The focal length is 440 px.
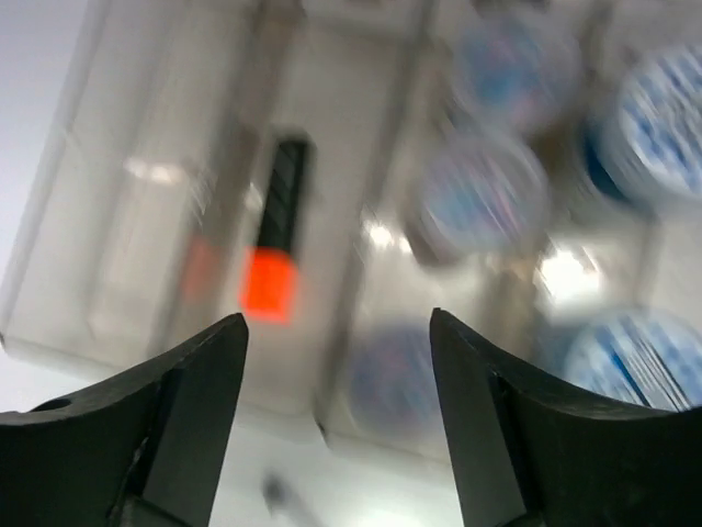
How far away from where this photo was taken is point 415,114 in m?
0.26

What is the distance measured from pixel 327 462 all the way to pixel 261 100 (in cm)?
21.6

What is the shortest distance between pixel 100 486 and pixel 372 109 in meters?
0.24

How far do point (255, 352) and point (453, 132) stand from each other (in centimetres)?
16.0

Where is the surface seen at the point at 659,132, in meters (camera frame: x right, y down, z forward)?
(0.125, -0.055, 0.175)

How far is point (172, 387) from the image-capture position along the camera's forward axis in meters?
0.09

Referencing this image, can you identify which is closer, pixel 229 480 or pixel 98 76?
pixel 229 480

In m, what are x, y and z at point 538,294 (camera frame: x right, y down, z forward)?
(0.103, 0.016, 0.241)

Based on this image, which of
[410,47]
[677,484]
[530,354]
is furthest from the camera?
[410,47]

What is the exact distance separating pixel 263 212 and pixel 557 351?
16.1 centimetres

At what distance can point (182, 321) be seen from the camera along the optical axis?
25.3cm

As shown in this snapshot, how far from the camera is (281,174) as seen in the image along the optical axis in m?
0.24

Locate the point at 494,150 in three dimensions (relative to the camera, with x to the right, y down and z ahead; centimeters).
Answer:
(6.6, -5.4, 20.3)

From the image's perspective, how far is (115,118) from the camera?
0.880 feet

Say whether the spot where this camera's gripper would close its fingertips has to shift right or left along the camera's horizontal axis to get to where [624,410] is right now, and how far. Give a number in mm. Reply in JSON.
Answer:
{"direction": "right", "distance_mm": 47}

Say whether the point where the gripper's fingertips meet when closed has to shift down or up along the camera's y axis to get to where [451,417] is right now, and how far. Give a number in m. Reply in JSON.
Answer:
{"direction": "down", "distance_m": 0.022}

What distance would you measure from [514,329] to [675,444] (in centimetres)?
21.0

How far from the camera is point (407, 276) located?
0.25 metres

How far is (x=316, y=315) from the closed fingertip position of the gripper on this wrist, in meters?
0.10

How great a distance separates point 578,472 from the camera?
5.4 centimetres

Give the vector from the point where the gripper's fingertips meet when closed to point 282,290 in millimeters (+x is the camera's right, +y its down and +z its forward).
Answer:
(-34, -6, 92)

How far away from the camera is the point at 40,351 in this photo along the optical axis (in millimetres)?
256

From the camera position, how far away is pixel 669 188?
17.8 centimetres

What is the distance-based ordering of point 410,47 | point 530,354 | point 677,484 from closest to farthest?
point 677,484 → point 530,354 → point 410,47

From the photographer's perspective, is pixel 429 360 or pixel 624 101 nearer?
pixel 624 101

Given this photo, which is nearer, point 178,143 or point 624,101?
point 624,101

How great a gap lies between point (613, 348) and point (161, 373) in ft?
0.53
